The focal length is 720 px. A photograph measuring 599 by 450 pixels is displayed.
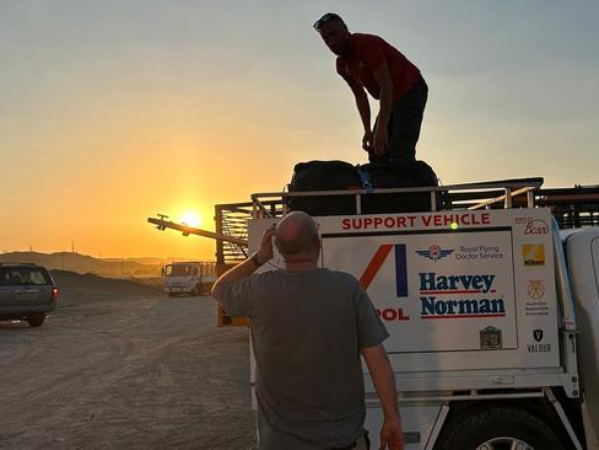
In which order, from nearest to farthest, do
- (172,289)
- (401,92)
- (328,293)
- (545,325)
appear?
1. (328,293)
2. (545,325)
3. (401,92)
4. (172,289)

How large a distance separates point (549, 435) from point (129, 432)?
15.9ft

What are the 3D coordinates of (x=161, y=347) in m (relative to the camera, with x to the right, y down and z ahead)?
(-3.05, 2.70, 16.02)

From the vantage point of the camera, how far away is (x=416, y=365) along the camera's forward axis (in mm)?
4341

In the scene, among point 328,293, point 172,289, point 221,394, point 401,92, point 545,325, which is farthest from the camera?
point 172,289

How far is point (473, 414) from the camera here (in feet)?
14.6

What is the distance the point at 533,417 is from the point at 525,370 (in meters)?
0.32

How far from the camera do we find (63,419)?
8.48 m

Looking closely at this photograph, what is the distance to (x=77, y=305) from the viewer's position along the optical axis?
3764 centimetres

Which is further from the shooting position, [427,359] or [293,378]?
[427,359]

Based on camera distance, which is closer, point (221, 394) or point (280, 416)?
point (280, 416)

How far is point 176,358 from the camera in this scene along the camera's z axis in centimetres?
1397

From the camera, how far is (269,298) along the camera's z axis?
3201 millimetres

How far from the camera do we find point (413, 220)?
174 inches

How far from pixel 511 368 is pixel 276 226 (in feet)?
6.48

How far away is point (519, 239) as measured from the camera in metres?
4.38

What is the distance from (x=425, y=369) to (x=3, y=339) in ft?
54.8

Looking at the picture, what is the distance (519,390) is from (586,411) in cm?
47

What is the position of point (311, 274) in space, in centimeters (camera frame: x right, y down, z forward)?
(5, 22, 317)

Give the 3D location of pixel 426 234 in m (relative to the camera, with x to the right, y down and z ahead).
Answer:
(0.78, 0.06, 4.41)

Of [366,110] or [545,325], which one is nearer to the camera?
[545,325]

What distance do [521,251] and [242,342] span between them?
12909 millimetres

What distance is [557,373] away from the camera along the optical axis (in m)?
4.32
